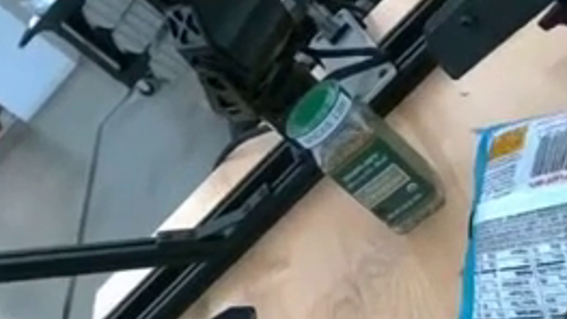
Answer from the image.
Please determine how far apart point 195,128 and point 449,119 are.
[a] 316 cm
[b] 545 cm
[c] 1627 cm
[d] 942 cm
a
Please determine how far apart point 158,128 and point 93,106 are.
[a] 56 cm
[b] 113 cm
b
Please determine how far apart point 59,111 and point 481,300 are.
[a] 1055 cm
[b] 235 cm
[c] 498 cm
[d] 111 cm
c
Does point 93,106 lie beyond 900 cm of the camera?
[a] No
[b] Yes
a
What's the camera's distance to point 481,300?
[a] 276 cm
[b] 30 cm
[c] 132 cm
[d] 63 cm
b
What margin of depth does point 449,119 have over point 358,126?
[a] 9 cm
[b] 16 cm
a
